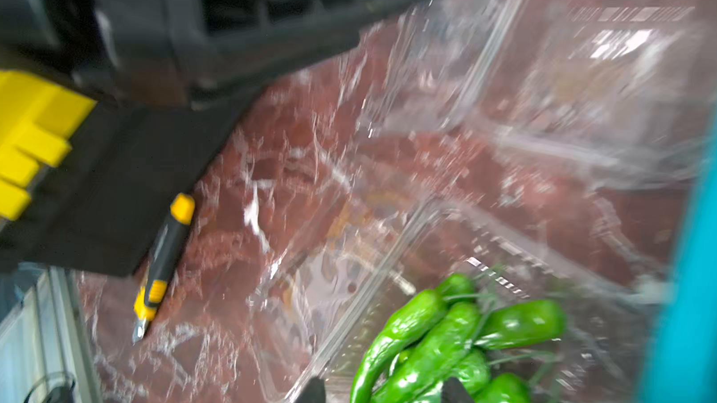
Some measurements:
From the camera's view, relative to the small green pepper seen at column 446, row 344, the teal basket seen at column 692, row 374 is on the right.
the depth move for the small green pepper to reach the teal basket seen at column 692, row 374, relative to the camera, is closer
